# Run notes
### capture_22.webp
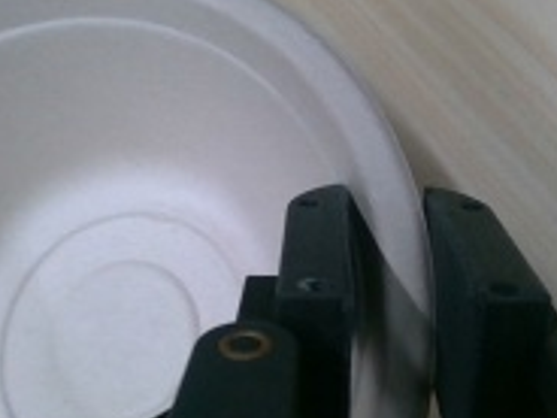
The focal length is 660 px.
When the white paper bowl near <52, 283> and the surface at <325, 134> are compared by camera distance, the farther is the white paper bowl near <52, 283>.
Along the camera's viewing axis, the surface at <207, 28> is 10 cm out.
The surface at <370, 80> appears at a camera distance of 15 cm.
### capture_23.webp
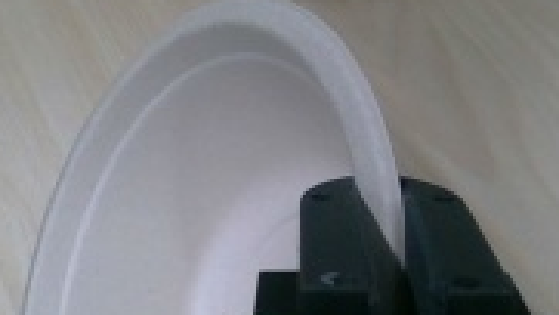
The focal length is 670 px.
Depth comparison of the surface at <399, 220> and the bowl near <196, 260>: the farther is the bowl near <196, 260>.
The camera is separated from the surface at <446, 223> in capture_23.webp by 9 cm.
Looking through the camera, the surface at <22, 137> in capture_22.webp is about 13 cm away.
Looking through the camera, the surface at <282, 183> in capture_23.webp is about 19 cm away.
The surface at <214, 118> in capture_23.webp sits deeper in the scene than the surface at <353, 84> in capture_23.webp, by 9 cm.
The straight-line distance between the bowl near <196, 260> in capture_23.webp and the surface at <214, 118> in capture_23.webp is 4 cm.
